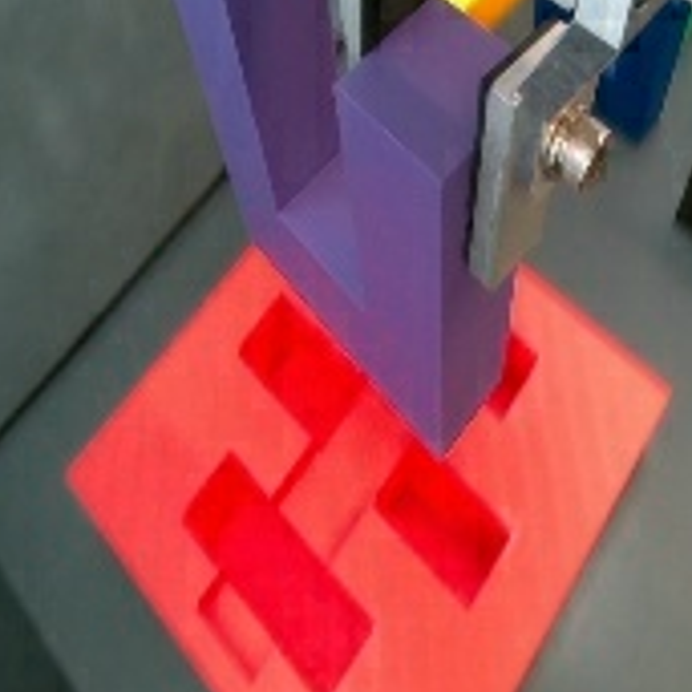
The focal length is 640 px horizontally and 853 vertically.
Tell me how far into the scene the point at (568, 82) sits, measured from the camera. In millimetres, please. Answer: 112
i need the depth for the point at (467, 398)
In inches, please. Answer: 7.7
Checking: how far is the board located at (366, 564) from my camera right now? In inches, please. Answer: 12.3
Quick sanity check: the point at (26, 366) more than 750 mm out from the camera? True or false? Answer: False.
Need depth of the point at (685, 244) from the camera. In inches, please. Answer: 16.0
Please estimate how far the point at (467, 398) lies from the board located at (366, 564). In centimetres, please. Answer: 13.9
